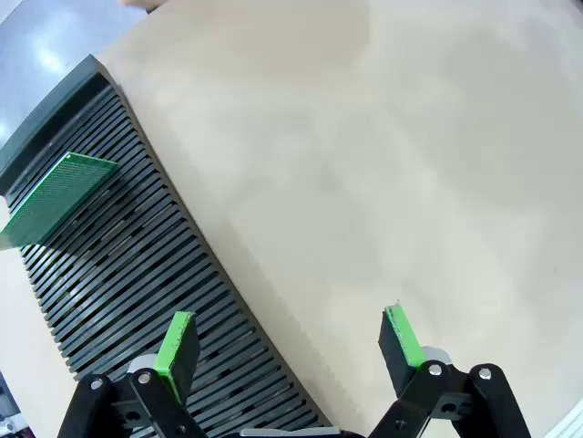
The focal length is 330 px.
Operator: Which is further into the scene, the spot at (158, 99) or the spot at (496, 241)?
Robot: It's the spot at (158, 99).
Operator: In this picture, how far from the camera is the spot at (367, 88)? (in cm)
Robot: The spot at (367, 88) sits about 26.0cm away.
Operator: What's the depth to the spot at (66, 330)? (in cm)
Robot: Maybe 24.1cm.
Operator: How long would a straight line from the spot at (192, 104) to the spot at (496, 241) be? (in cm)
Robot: I get 28.6cm.
